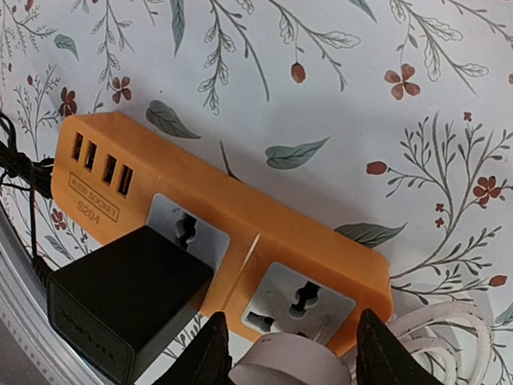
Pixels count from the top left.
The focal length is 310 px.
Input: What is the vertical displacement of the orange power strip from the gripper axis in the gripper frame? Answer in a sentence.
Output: To line the gripper up with the orange power strip in its own frame, it must move 1.6 inches up.
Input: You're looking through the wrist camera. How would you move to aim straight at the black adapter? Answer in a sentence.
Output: The end effector points straight at the black adapter after shifting 1.9 inches to the left and 0.8 inches up.
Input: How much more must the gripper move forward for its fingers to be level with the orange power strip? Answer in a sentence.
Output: Along the tool axis, the orange power strip sits beyond the tool tip by 1.6 inches.
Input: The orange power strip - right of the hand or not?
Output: No
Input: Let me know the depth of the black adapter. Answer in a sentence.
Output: Measured from the camera, the black adapter is 2.9 inches away.
